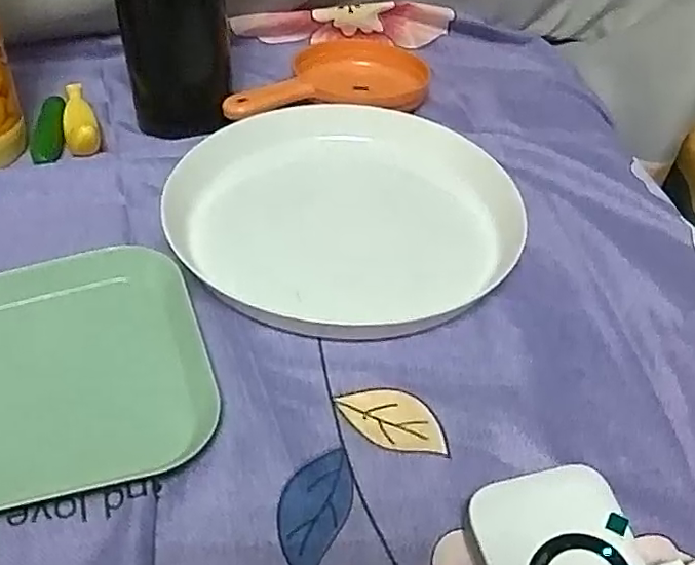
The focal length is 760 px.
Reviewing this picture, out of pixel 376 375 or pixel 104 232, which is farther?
pixel 104 232

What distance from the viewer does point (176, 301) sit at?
0.35m

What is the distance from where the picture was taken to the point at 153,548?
26.4 centimetres

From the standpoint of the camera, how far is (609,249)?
1.347ft

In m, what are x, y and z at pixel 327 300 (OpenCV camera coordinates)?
(-0.009, 0.009, 0.367)

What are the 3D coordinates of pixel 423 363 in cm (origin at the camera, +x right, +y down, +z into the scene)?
(3.4, 3.5, 34.1)

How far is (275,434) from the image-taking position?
30.8 centimetres

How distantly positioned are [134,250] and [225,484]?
0.14 m

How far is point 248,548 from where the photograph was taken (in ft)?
0.88

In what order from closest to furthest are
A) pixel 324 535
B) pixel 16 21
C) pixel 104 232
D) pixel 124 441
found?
pixel 324 535
pixel 124 441
pixel 104 232
pixel 16 21

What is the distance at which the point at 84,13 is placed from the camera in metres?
0.52

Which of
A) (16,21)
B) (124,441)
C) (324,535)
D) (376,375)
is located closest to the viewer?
(324,535)

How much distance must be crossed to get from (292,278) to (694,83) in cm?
40.8

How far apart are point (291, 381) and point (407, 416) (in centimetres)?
5.3

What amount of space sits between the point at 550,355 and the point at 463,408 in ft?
0.19

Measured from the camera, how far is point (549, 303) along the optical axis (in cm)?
37.7

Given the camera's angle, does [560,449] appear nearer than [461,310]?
Yes

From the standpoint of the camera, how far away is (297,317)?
0.34 meters

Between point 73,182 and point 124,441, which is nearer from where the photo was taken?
point 124,441

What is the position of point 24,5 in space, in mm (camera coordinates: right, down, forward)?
(-222, -214, 502)

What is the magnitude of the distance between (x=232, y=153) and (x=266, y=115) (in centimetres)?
3.5

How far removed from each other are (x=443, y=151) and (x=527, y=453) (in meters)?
0.21

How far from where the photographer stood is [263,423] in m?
0.31
